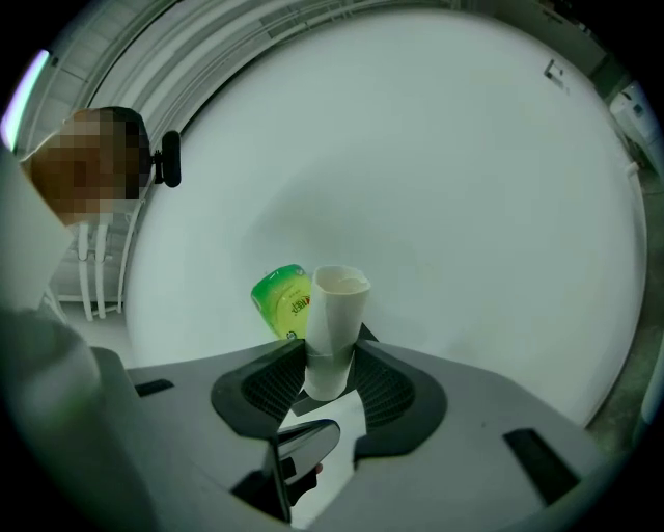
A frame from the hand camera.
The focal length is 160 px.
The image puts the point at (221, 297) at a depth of 34.0 cm.
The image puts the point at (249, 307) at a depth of 31.1 cm.
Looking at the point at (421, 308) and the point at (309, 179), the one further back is the point at (309, 179).
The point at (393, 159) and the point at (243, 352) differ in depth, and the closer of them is the point at (243, 352).
